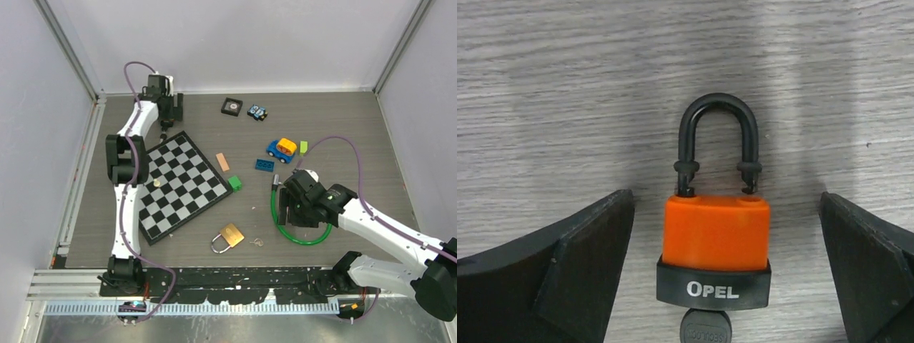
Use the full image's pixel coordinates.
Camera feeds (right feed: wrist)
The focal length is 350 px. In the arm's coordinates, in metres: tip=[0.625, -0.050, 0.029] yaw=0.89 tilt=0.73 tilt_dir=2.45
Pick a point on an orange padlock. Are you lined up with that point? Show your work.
Orange padlock: pixel (717, 232)
Where the gripper would land, going straight down: (724, 196)
Offset right in the image: about -0.003 m
Offset up in the image: about -0.010 m
Image right, in the arm's axes = (cos(yaw), sin(yaw)) = (cos(0.89), sin(0.89)) = (0.629, 0.777)
Image up, in the arm's axes = (-sin(yaw), cos(yaw)) = (-0.777, 0.629)
Move = offset right * image right + offset up * image up = -0.003 * (0.629, 0.777) + (-0.010) * (-0.777, 0.629) = (0.006, -0.009) m
Target = tip + move = (0.625, -0.050) + (0.006, -0.009) = (0.631, -0.059) m
Distance to move = sqrt(0.006^2 + (-0.009)^2) = 0.011 m
Lined up (within 0.02 m)? 0.011 < 0.02, so yes
